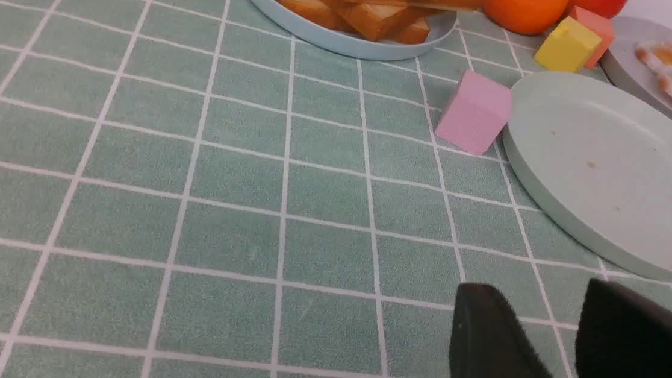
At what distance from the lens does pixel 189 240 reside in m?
0.243

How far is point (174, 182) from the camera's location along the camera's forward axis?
26.2cm

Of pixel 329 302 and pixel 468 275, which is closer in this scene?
pixel 329 302

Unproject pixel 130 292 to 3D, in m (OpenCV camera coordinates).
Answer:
(-0.083, 0.041, 0.219)

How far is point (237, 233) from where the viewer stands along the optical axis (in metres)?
0.255

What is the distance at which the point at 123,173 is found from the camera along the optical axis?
0.838 ft

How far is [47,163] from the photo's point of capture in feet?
0.805

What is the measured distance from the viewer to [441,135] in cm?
35.6

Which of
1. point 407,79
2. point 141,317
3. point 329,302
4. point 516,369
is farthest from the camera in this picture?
point 407,79

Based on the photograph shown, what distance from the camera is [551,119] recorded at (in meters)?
0.410

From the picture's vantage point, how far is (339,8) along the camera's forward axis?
37.4 cm

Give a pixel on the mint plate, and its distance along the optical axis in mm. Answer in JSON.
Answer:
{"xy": [605, 167], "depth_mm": 391}

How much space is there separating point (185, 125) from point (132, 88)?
3.6cm

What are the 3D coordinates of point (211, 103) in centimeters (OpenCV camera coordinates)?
(-7.0, -4.9, 30.8)

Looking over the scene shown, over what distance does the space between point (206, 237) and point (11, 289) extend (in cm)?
7.8

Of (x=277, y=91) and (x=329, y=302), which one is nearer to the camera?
(x=329, y=302)

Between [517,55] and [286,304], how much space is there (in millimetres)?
342

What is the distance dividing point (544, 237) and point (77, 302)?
252mm
